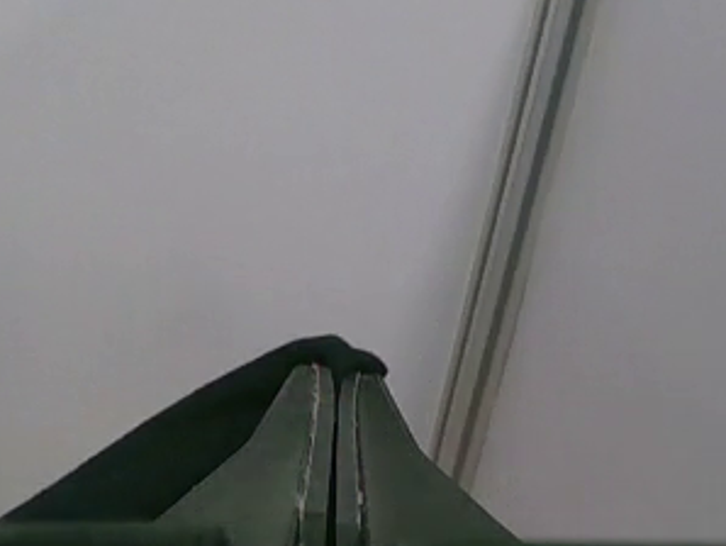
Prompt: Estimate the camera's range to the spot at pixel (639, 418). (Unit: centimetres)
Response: ~54.1 centimetres

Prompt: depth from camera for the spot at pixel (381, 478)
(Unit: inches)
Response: ~3.7 inches

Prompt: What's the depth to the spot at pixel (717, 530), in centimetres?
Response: ~47.6 centimetres

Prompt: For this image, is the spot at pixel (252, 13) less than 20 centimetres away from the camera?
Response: no

